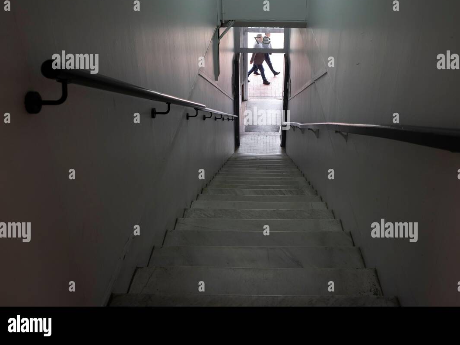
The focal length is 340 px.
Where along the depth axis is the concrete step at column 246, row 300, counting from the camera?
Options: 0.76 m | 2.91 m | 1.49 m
1.49 m
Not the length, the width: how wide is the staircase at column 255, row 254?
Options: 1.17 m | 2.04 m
1.17 m
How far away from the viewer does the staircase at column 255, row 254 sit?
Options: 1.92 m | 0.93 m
1.92 m
